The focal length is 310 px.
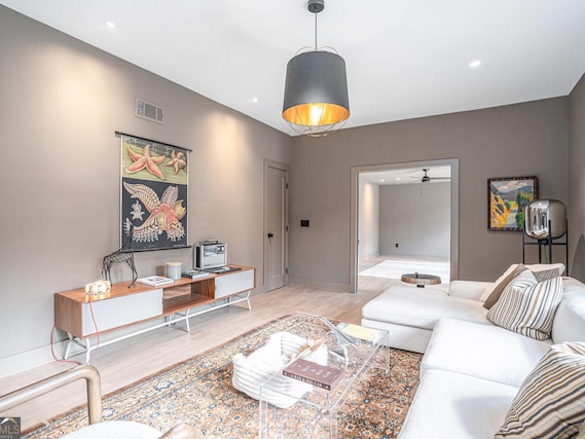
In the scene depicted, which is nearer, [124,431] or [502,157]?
[124,431]

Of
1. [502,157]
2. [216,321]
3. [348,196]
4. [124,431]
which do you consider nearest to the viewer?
[124,431]

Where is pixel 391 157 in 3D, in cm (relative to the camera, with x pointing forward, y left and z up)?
(519, -162, 101)

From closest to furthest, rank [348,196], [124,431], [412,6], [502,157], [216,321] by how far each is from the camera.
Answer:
[124,431] → [412,6] → [216,321] → [502,157] → [348,196]

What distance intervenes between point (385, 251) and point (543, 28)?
8.95 meters

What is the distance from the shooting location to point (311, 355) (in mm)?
2014

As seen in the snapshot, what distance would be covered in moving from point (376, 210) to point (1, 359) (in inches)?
406

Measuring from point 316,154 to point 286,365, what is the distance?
451 cm

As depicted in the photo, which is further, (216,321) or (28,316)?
(216,321)

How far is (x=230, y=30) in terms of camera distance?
2.72 m

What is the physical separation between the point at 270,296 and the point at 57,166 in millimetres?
3410

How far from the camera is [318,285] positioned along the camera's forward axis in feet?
19.0

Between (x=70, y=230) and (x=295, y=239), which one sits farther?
(x=295, y=239)

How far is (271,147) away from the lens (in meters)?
5.50

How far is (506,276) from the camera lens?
295 cm

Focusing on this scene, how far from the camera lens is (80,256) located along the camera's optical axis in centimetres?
288

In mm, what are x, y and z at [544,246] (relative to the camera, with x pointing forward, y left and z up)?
(4271, -3351, -357)

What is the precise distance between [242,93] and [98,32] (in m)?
1.70

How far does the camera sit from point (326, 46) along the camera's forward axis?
2.95 m

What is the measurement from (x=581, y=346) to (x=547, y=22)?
267 cm

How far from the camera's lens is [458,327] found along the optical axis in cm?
240

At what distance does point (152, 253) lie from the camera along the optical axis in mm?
3496

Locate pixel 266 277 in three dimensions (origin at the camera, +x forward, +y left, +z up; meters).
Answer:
(5.35, 0.45, -0.99)
